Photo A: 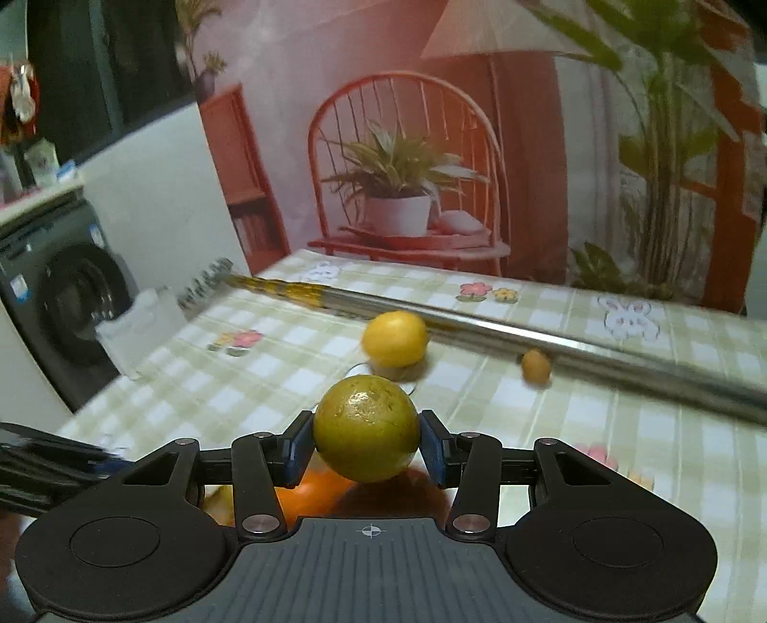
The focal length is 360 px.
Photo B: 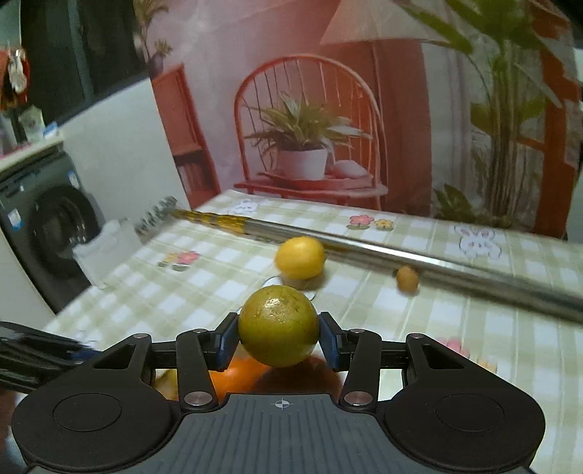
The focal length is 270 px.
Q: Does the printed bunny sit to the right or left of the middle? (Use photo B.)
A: Right.
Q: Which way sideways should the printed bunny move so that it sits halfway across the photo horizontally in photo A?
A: Left.
